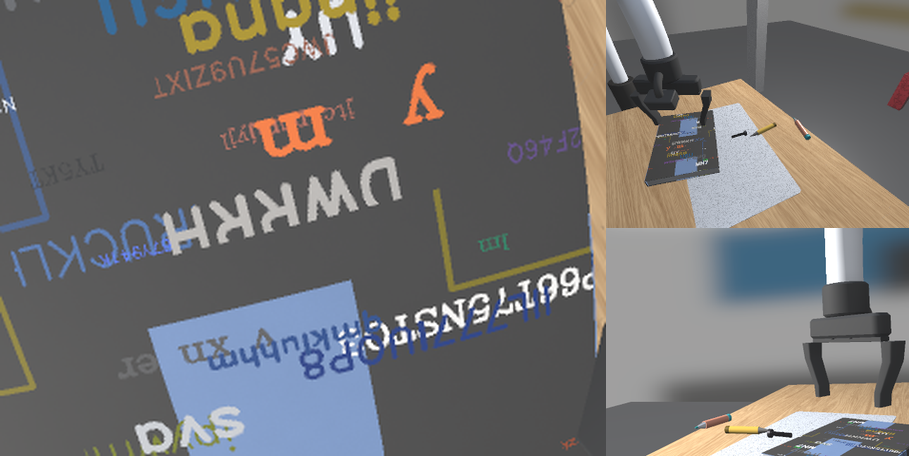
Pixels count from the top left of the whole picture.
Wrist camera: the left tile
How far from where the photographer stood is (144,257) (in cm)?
15.2

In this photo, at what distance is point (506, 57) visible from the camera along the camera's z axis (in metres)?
0.148

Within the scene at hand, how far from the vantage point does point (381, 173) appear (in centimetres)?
15.2

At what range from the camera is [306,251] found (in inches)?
6.13

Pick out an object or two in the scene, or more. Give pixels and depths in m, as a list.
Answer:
- book (237, 177): 0.149 m

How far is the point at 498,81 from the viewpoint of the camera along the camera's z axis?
0.489 feet

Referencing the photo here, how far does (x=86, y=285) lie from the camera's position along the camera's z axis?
153 mm

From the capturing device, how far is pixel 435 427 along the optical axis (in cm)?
17.4
